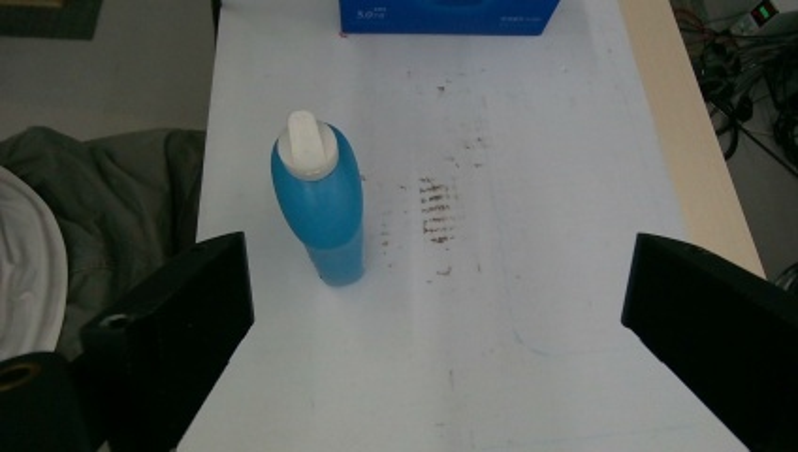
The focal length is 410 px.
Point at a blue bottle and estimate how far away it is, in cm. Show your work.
Pixel: (315, 164)
Endpoints: (281, 207), (360, 188)
Apparent size = √((360 − 281)² + (207 − 188)²) = 81 px
Physical size ≈ 4.9 cm
Distance from the camera = focal length × physical size ÷ apparent size = 410 × 4.9 ÷ 81 = 24.8 cm
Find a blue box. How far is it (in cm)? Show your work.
Pixel: (473, 19)
Endpoints: (341, 17), (548, 17)
Apparent size = 548 − 341 = 207 px
Physical size ≈ 24.0 cm
Distance from the camera = focal length × physical size ÷ apparent size = 410 × 24.0 ÷ 207 = 47.5 cm
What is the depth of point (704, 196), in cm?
45.9
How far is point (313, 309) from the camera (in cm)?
38.4
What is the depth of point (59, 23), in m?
1.232
